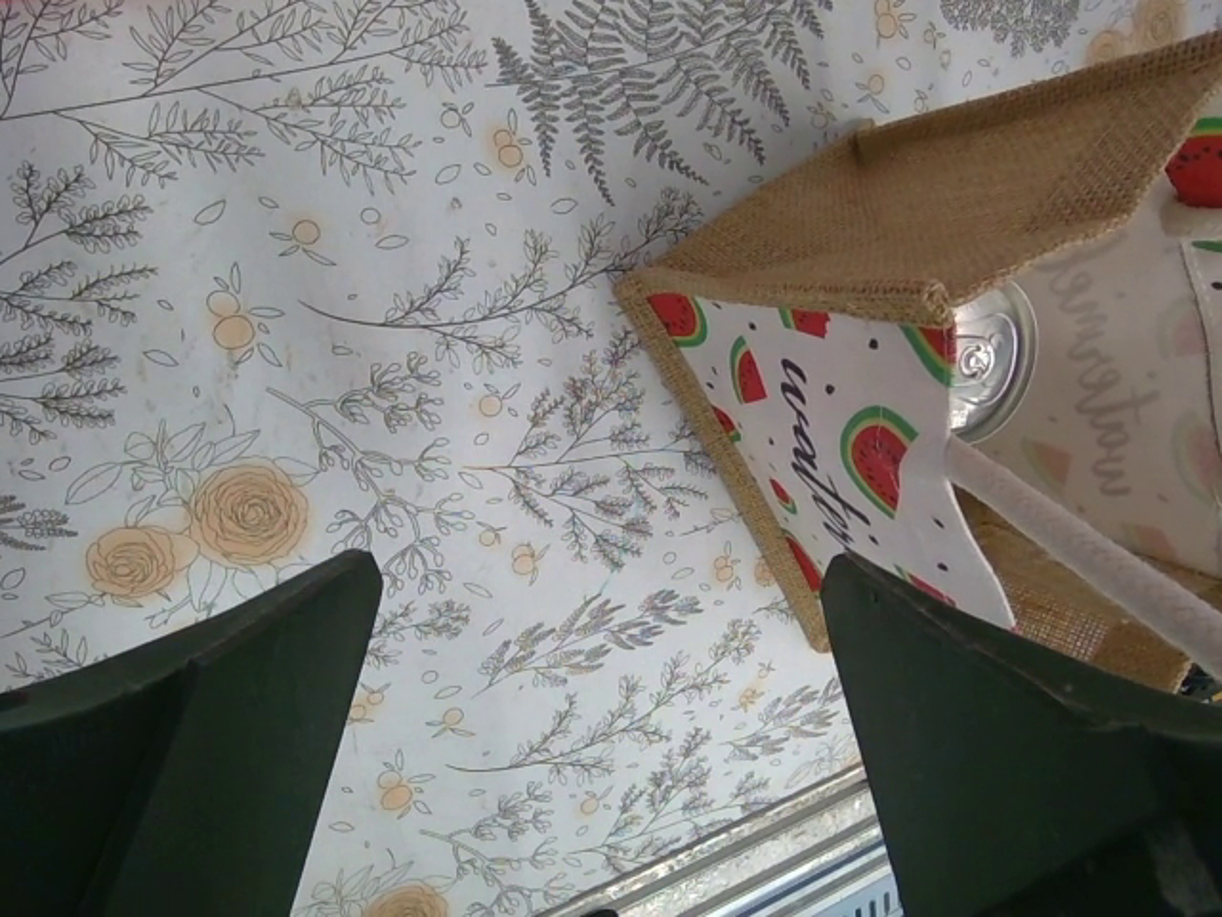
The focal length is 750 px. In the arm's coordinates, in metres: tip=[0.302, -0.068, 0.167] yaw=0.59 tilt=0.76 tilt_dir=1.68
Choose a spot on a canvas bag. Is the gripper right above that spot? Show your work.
Canvas bag: at (812, 342)
Spot straight below the gripper: (441, 437)
Gap right in the image ≈ 0.087 m
Gap up in the image ≈ 0.040 m
Image right, in the arm's axes = (cos(yaw), sin(yaw)) = (cos(0.59), sin(0.59)) = (0.831, 0.556)
Image up, in the arm's axes = (-sin(yaw), cos(yaw)) = (-0.556, 0.831)
Move = gap right * image right + gap up * image up = 0.087 * (0.831, 0.556) + 0.040 * (-0.556, 0.831) = (0.050, 0.082) m
Target = tip + move = (0.302, -0.068) + (0.050, 0.082) = (0.352, 0.014) m
Length of the move = sqrt(0.050^2 + 0.082^2) = 0.096 m
Lined up (within 0.02 m)? 0.096 >= 0.02, so no
